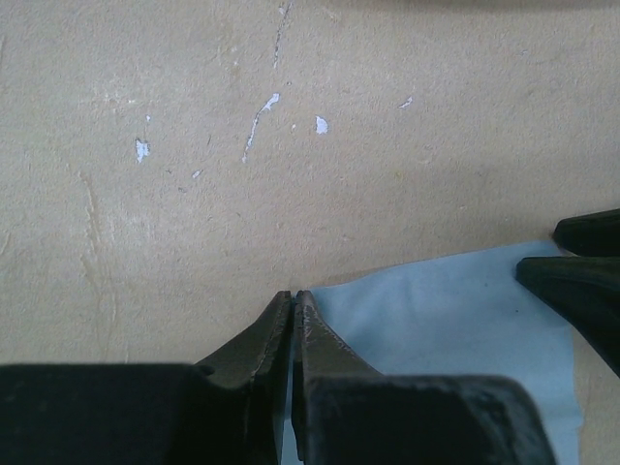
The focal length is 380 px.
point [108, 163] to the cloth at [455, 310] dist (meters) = 0.152
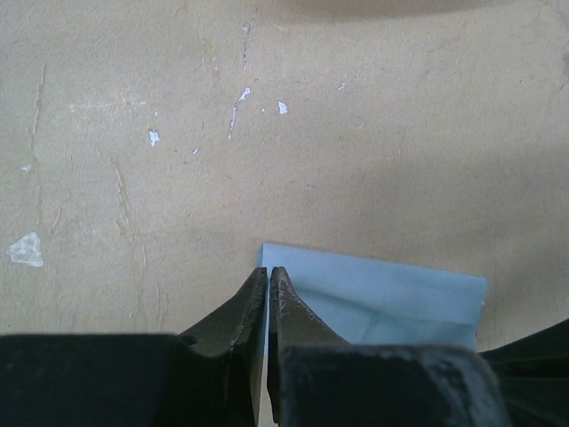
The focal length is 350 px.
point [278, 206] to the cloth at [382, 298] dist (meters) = 0.079
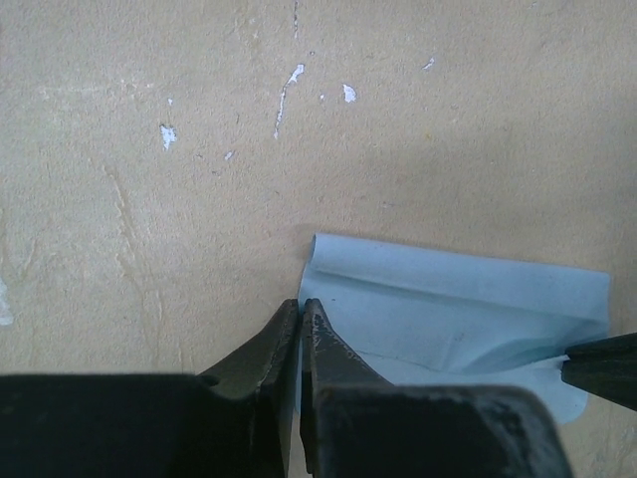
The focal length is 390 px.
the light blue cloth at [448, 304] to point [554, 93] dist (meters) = 0.105
